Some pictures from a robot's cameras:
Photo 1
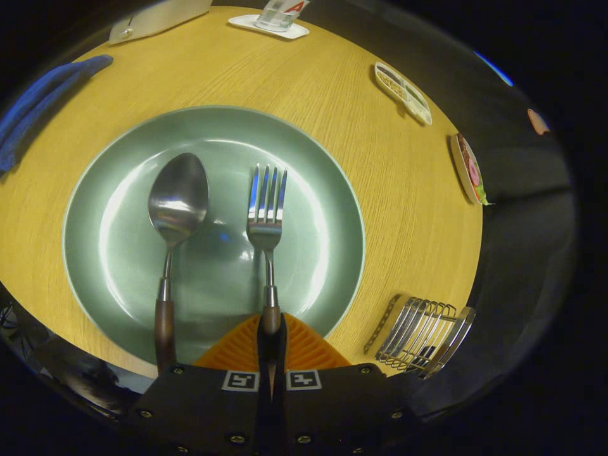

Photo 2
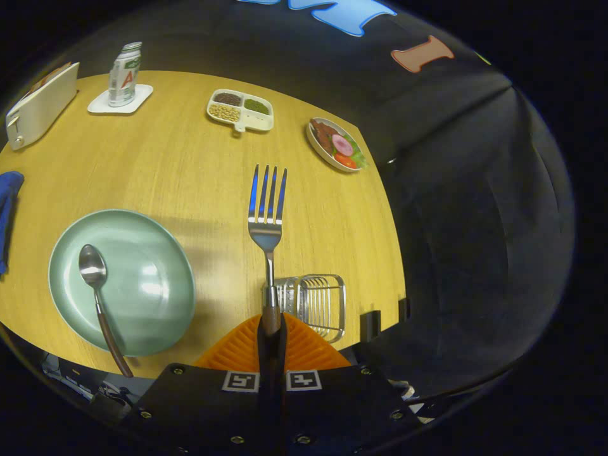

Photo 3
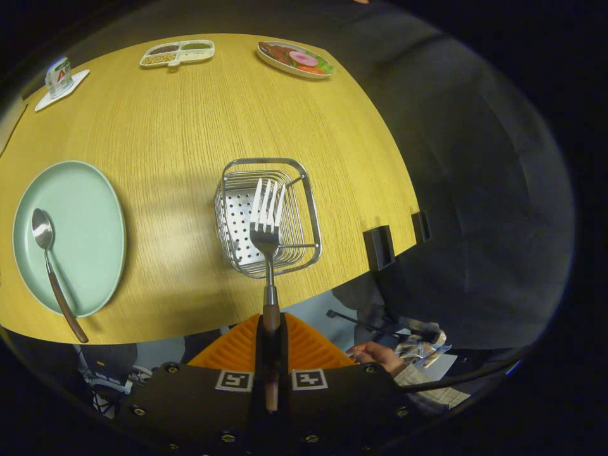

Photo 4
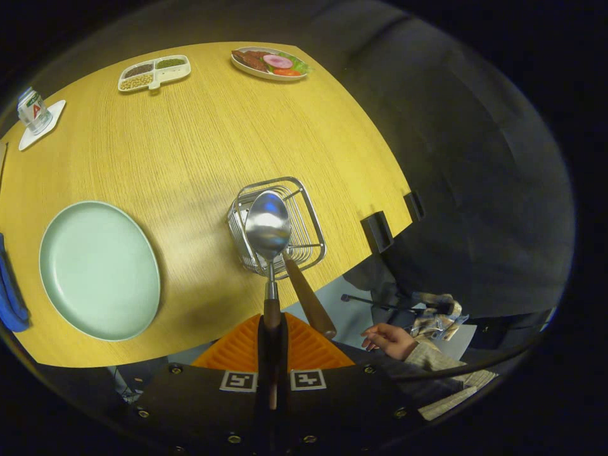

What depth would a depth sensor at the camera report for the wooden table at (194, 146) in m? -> The distance from the camera to the wooden table at (194, 146) is 0.261 meters.
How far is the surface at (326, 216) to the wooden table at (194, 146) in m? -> The distance separating the surface at (326, 216) and the wooden table at (194, 146) is roughly 0.255 meters.
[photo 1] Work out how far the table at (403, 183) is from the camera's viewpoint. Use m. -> Looking through the camera, the table at (403, 183) is about 0.244 meters away.
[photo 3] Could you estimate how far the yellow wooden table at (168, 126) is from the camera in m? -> The distance from the camera to the yellow wooden table at (168, 126) comes out to 0.206 meters.
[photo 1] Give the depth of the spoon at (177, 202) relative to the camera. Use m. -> The range from the camera to the spoon at (177, 202) is 0.097 meters.
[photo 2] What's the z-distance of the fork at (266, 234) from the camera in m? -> Looking through the camera, the fork at (266, 234) is about 0.136 meters away.
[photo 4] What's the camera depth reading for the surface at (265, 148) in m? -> The distance from the camera to the surface at (265, 148) is 0.317 meters.
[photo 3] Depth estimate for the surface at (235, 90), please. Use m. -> The camera sees the surface at (235, 90) at a depth of 0.268 meters.
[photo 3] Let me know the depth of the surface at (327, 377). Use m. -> The range from the camera to the surface at (327, 377) is 0.060 meters.
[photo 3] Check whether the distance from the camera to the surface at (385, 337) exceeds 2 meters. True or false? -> False.
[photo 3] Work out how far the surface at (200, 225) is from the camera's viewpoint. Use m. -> The surface at (200, 225) sits 0.217 meters from the camera.
